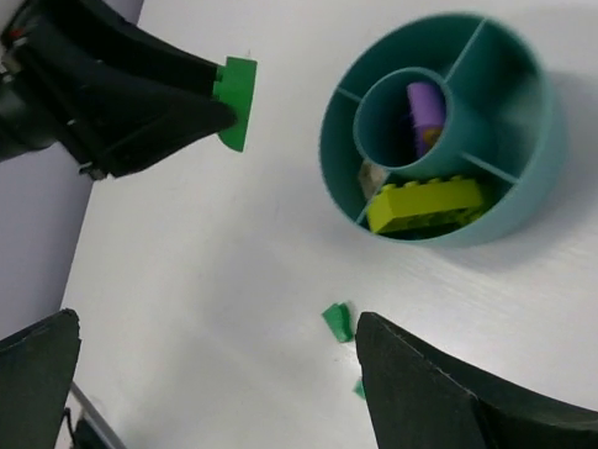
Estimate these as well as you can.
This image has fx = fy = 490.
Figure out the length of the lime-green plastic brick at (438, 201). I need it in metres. 0.074
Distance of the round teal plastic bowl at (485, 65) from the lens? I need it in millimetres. 313
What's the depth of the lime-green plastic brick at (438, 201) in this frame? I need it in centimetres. 30.2
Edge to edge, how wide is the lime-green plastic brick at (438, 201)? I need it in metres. 0.030
